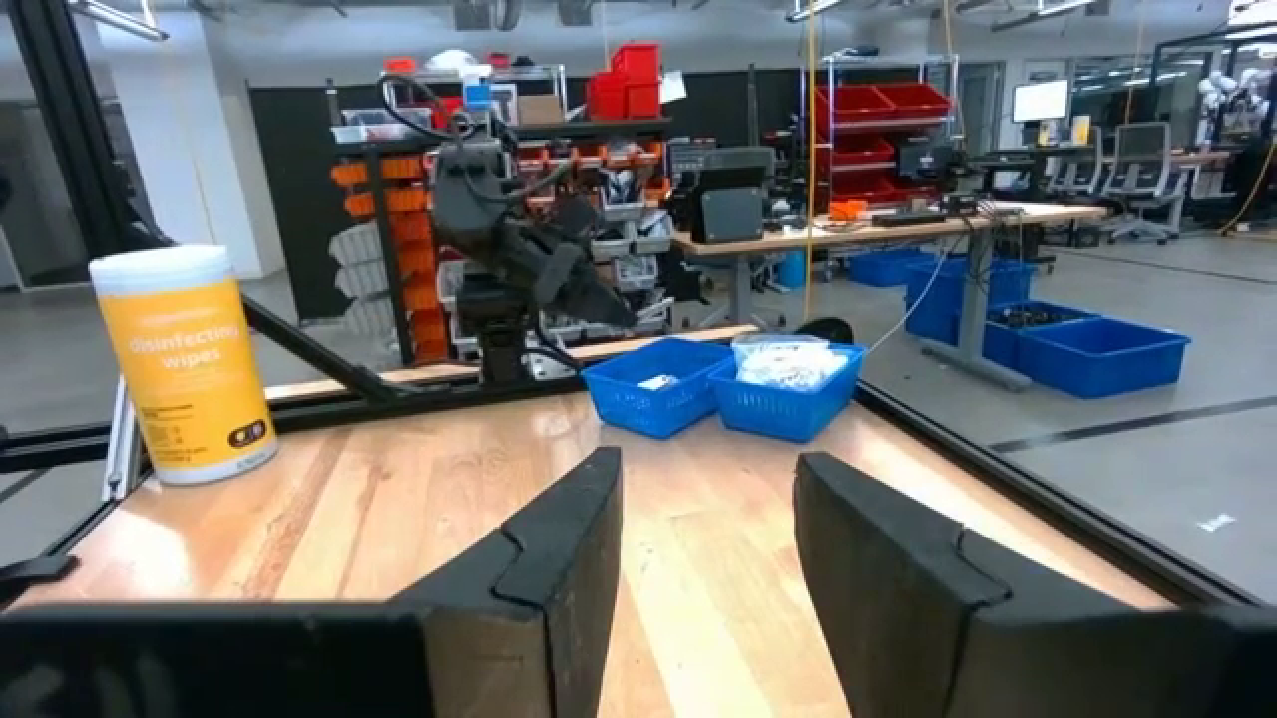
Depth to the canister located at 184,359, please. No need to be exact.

57 cm

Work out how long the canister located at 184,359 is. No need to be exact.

22 cm

